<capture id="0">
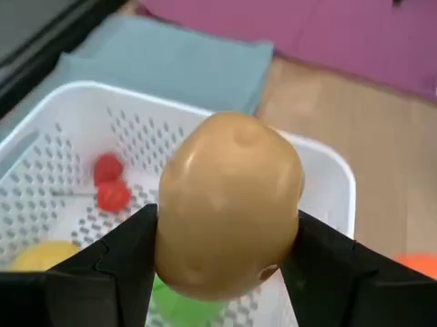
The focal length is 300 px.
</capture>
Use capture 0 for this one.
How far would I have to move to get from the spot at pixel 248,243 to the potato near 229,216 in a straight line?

8 millimetres

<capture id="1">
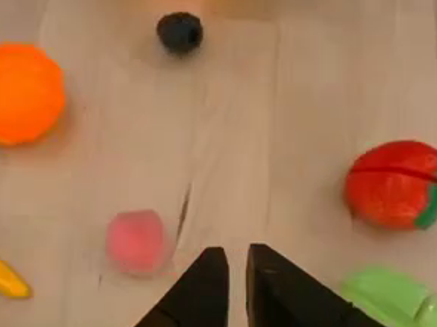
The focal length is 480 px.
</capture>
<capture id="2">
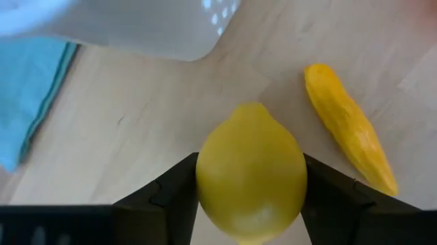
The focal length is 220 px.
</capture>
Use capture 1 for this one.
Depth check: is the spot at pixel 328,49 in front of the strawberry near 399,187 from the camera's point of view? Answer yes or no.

no

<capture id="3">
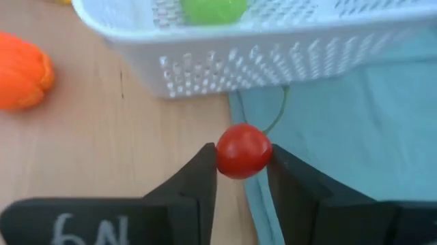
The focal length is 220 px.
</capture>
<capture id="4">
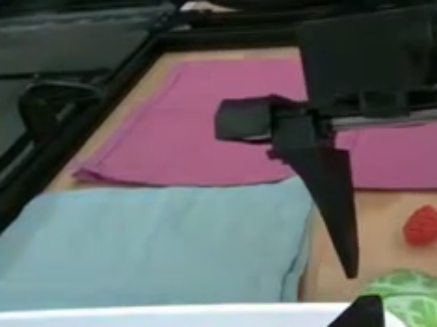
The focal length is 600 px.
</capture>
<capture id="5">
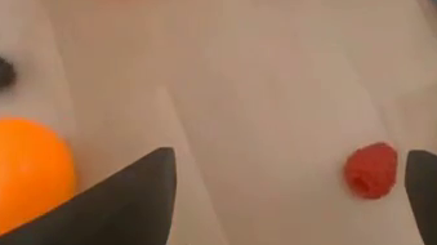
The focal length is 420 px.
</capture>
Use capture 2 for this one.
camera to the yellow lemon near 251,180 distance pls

66 millimetres

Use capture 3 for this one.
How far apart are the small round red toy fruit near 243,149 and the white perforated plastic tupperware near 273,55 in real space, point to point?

58 millimetres

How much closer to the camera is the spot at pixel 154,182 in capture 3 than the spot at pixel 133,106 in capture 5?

70 millimetres

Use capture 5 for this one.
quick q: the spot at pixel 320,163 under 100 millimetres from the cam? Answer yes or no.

no

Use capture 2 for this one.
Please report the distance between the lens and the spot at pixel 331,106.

92 millimetres

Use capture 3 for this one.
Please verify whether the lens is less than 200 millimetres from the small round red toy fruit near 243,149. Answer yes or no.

yes

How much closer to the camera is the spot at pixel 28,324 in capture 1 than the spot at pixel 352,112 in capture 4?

86 millimetres

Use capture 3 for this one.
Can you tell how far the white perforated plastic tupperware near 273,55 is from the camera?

119 millimetres

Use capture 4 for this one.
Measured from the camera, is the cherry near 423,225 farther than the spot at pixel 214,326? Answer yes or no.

yes

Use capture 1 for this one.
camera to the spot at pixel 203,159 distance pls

259 millimetres

